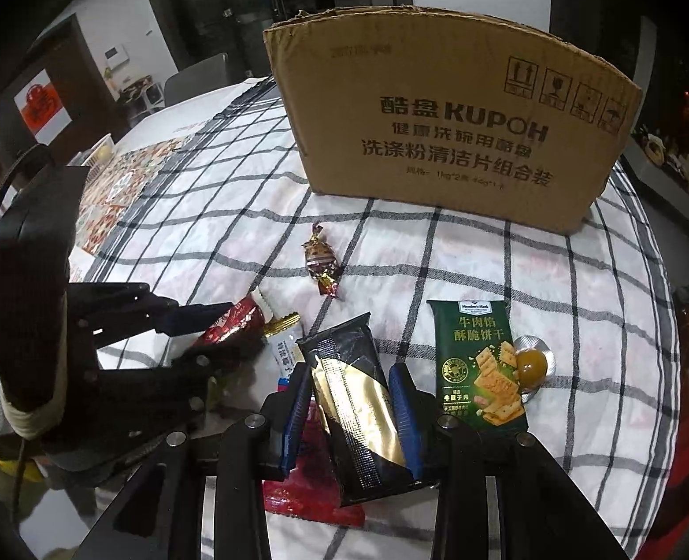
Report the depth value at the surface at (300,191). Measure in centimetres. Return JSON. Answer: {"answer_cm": 24.2}
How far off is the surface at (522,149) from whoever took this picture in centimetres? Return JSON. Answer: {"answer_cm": 12.9}
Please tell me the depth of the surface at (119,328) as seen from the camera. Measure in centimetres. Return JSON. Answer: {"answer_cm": 11.7}
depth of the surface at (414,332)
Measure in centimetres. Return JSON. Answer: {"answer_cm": 15.9}
